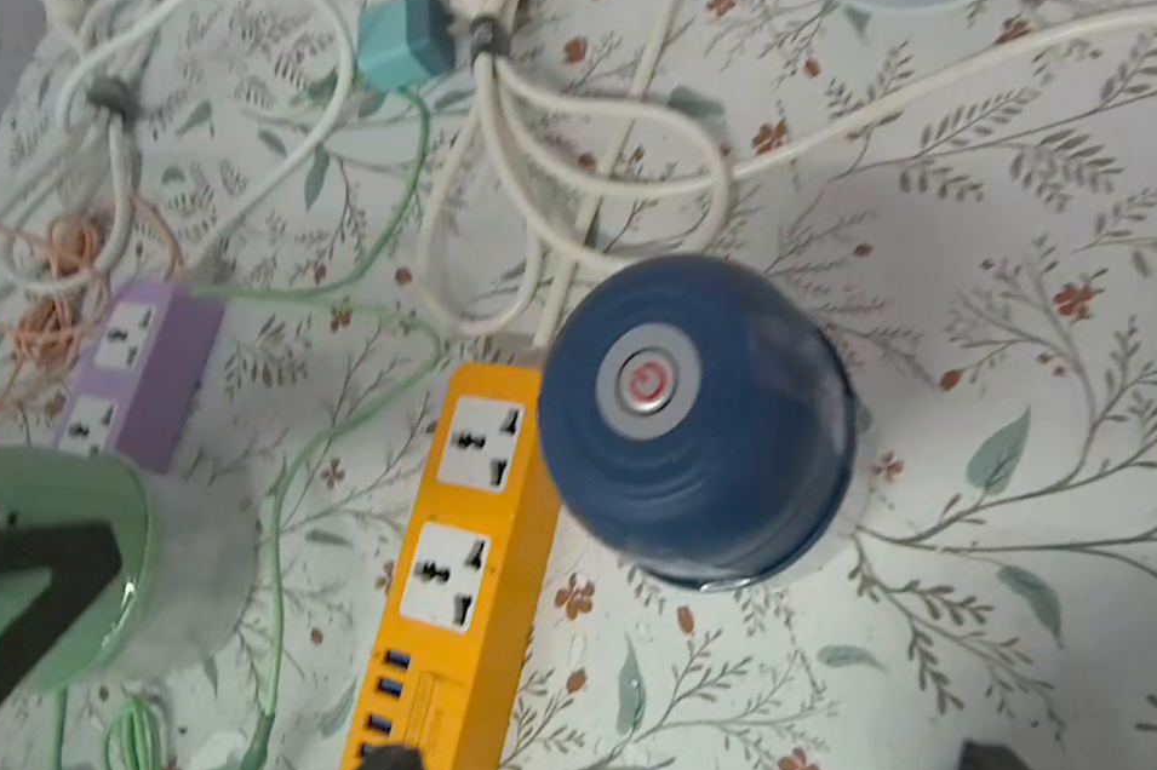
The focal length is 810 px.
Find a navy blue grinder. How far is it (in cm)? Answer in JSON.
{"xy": [697, 397], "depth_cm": 21.1}
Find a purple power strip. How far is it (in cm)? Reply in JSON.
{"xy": [131, 383], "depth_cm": 41.9}
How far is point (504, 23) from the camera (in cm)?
41.2
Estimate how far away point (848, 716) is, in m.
0.278
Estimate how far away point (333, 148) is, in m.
0.470
